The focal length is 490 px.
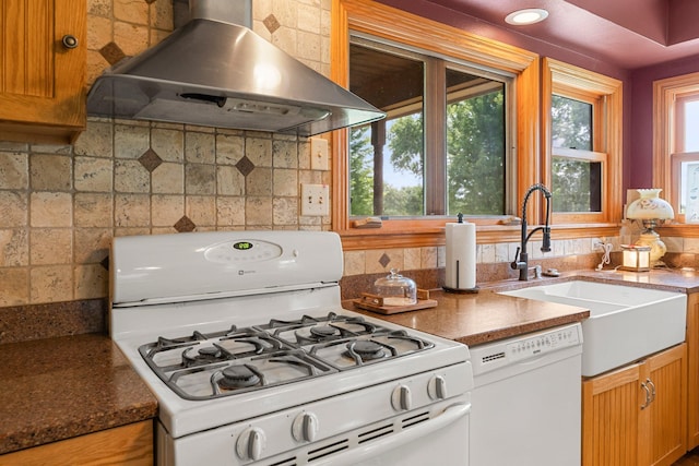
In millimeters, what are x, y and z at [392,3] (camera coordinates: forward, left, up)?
(2094, -184, 979)

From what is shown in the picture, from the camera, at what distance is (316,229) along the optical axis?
188cm

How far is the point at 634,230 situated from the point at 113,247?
3.18 metres

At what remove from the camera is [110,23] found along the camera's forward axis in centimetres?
147

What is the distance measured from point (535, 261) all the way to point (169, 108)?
2068 mm

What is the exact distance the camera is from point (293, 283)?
1672 mm

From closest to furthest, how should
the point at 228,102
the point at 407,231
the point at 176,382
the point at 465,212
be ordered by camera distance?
the point at 176,382 → the point at 228,102 → the point at 407,231 → the point at 465,212

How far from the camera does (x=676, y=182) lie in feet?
10.3

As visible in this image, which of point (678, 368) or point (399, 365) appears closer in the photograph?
point (399, 365)

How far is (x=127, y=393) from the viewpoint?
96 centimetres

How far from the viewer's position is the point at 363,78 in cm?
216

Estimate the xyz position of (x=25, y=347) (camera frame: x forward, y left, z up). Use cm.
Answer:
(129, 85, -30)

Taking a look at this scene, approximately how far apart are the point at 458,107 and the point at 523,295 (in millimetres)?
995

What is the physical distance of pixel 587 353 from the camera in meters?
1.78

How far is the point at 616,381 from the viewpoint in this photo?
1.88m

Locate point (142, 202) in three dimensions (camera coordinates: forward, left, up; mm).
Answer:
(1526, 644, 95)

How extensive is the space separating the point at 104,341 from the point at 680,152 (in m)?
3.39

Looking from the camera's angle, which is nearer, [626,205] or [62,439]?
[62,439]

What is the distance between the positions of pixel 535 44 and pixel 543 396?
1927mm

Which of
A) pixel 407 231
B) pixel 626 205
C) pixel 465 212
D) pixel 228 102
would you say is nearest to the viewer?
pixel 228 102

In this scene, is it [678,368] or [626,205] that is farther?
[626,205]

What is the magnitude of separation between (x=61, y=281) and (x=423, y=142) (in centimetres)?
160

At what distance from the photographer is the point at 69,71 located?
1.11m
